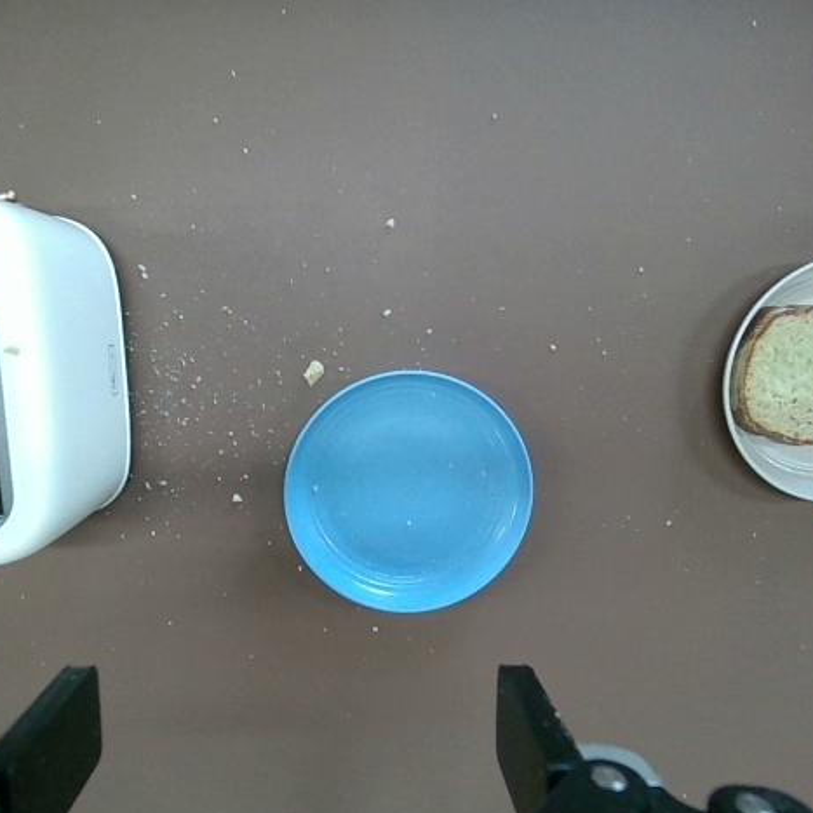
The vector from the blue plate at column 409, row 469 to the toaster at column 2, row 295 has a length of 12.6 inches.
